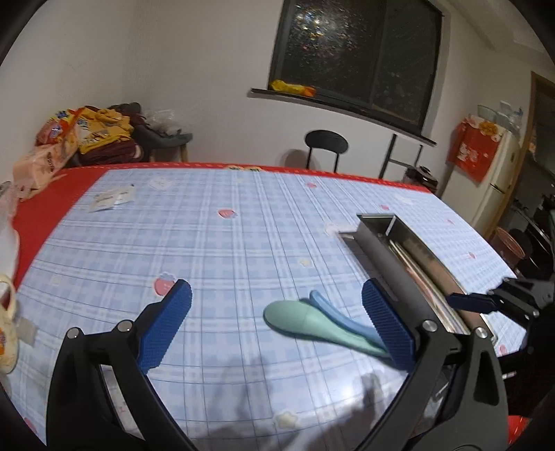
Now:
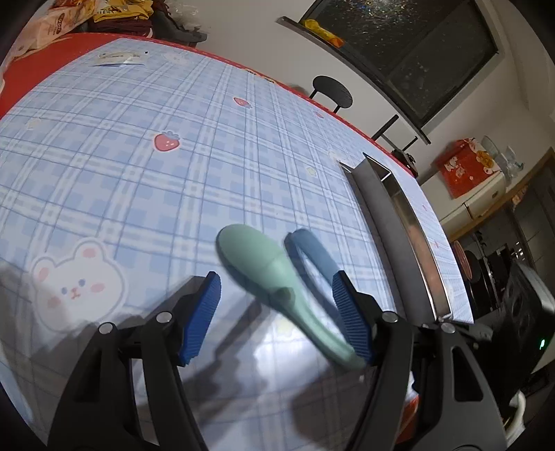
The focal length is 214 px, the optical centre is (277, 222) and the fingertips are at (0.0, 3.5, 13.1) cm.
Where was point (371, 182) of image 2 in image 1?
[373, 242]
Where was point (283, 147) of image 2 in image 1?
[273, 249]
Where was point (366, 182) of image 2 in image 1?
[369, 243]
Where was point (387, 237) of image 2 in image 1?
[403, 292]
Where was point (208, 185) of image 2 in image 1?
[205, 318]
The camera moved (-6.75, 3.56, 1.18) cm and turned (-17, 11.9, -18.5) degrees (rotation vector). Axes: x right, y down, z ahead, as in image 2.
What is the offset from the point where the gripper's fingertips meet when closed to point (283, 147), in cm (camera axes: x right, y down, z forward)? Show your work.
In image 1: (273, 249)
Lens distortion: small
With the camera's turn undone = (273, 249) rotated by (17, -11.9, 18.5) degrees = (230, 176)
Disparity in x = 230 - 283 = -53 px
Pixels from centre = 230 - 277 = -47 px
Depth = (focal length · move right - pixels from centre · move ahead) / disparity = (214 · (-6.75) - (-47) · 1.18) / (-53) = (-1444.5 - (-55.46)) / (-53) = -1389.04 / (-53) = 26.2 cm
Right of the camera ≈ 0.7 cm
Down from the camera ≈ -9.6 cm
From the fingertips = (right, down, depth) - fingertips = (0.7, -9.6, 26.2) - (0.0, 3.5, 13.1) = (0.7, -13.1, 13.1) cm
If I closed now, would that point be between the fingertips? no
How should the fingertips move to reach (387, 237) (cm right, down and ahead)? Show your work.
In image 1: (403, 292)
Lens distortion: large, but it has little effect on this depth
With the camera's turn undone = (403, 292) rotated by (17, -11.9, 18.5) degrees = (329, 248)
Disparity in x = 329 - 387 = -58 px
Pixels from centre = 329 - 277 = 52 px
Depth = (focal length · move right - pixels from centre · move ahead) / disparity = (214 · (-6.75) - 52 · 1.18) / (-58) = (-1444.5 - 61.36) / (-58) = -1505.86 / (-58) = 26.0 cm
Right of the camera ≈ 14.8 cm
Down from the camera ≈ 2.0 cm
From the fingertips = (right, down, depth) - fingertips = (14.8, 2.0, 26.0) - (0.0, 3.5, 13.1) = (14.8, -1.5, 12.9) cm
If I closed now, would that point be between the fingertips? no
